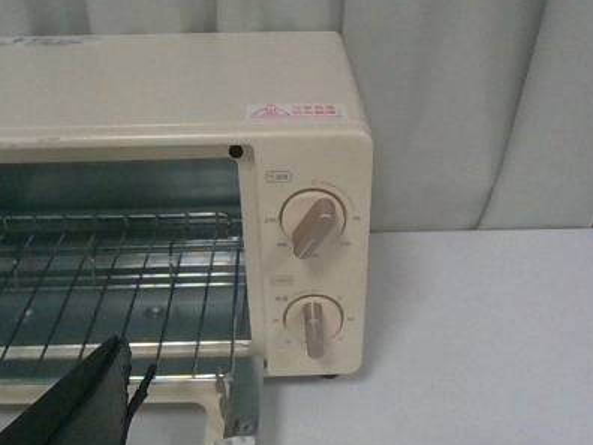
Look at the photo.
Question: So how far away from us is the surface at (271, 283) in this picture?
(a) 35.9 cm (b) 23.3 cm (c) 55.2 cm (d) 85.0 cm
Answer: (a)

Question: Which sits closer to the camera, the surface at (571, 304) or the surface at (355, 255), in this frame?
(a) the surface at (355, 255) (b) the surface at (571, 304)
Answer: (a)

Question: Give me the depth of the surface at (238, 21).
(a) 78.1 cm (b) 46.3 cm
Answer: (b)

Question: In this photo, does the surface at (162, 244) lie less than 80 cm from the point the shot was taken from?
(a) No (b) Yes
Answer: (b)

